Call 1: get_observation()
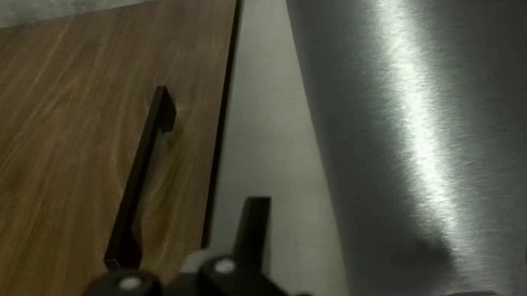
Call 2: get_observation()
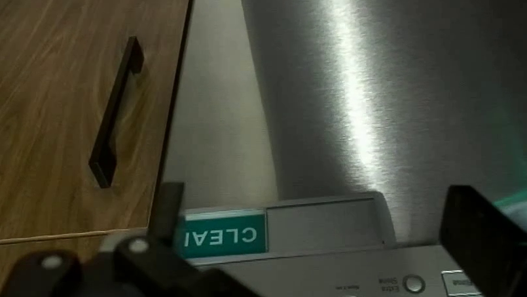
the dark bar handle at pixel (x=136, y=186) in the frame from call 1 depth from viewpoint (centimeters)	43.7
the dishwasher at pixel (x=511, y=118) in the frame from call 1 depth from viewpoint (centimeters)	42.1
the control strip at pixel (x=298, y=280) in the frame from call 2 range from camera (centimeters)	32.4
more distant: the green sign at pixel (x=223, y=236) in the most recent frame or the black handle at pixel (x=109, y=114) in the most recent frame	black handle
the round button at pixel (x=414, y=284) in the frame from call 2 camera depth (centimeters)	31.2
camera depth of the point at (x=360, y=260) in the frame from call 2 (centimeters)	32.9
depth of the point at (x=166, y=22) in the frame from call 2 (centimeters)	66.8
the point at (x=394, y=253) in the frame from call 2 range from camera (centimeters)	32.9
